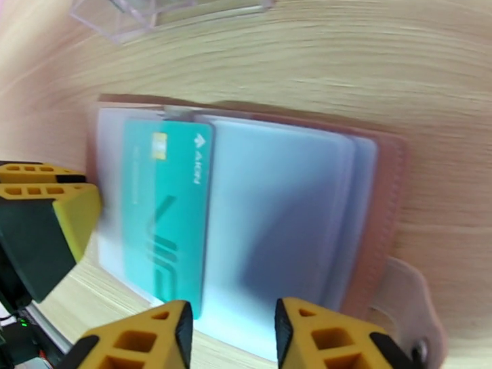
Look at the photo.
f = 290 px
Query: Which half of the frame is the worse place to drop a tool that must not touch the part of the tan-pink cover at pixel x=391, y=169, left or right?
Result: right
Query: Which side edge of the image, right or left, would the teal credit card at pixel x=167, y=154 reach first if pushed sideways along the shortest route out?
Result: left
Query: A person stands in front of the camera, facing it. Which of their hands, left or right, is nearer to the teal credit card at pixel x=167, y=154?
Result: right
